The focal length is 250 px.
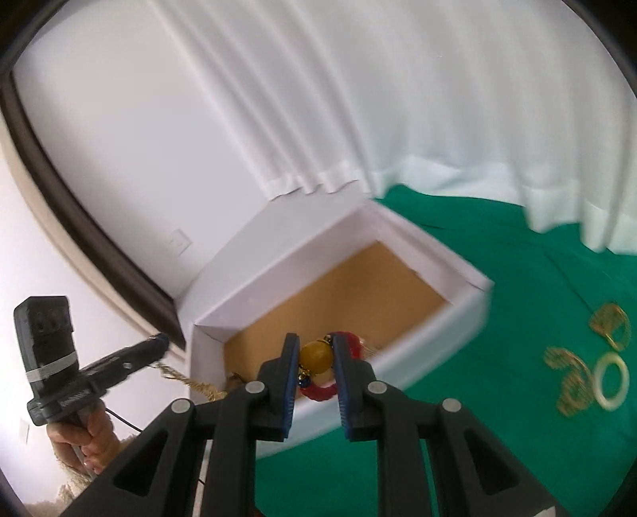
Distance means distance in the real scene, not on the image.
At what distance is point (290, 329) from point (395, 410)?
1.337 feet

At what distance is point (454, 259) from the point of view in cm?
27.3

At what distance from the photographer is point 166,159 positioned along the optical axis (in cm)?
74.2

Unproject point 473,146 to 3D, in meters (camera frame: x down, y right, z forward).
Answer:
(-0.252, 0.312, 0.365)

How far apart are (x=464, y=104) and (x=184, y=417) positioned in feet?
1.77

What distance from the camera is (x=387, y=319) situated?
37.8 cm

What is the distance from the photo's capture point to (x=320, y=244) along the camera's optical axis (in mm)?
478

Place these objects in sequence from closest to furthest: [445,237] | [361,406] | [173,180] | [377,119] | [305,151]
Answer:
[361,406] < [445,237] < [377,119] < [305,151] < [173,180]

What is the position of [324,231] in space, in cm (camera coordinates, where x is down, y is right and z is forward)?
(-7.8, 1.3, 46.5)

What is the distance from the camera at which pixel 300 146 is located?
0.72 metres

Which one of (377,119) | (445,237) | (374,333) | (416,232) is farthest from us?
(377,119)

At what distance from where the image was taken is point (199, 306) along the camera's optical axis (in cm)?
75.6

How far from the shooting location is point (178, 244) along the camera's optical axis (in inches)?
34.72

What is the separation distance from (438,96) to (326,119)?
324mm

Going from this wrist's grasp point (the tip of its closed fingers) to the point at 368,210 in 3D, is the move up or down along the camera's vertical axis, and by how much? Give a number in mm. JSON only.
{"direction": "up", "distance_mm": 151}

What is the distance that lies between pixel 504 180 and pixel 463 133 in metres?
0.13

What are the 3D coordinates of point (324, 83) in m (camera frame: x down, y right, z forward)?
(-0.461, 0.017, 0.464)

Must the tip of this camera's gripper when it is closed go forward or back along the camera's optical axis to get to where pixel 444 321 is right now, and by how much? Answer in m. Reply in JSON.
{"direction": "forward", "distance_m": 0.103}

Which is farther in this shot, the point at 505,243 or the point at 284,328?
the point at 284,328

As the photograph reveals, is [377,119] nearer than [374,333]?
No

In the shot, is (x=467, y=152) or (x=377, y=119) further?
(x=377, y=119)

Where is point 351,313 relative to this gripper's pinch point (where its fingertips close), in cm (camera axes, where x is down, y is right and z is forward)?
(3.5, 5.8, 29.1)

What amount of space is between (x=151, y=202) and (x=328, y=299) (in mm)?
804

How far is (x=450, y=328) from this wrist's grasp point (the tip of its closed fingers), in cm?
17.4

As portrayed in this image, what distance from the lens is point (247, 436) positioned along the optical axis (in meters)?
0.06

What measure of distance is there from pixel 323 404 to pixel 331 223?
0.33 metres

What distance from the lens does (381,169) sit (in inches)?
22.42
